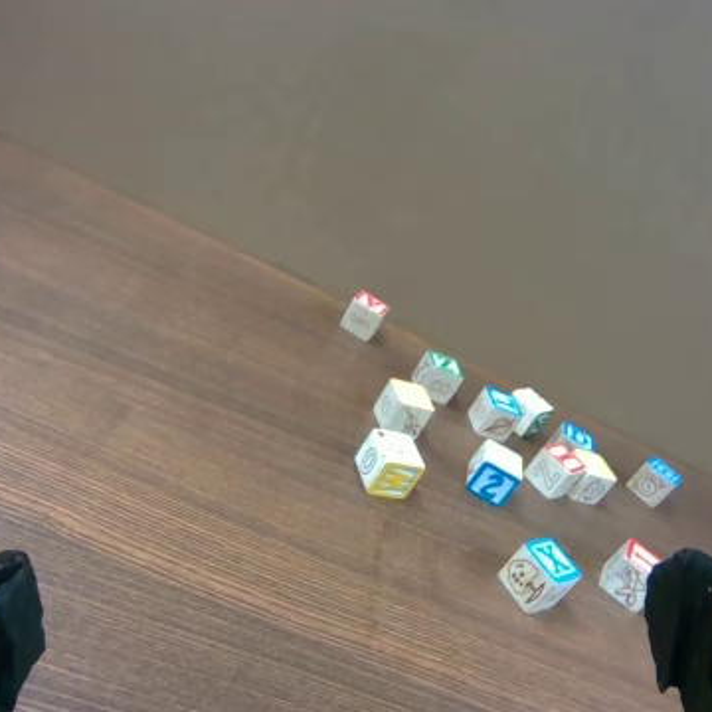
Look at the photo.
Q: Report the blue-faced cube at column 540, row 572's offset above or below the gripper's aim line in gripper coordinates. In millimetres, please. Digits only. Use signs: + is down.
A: 204
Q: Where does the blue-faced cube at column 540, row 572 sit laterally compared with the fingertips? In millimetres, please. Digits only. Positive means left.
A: -109
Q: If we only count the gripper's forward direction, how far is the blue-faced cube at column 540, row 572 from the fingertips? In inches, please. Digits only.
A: 8.2
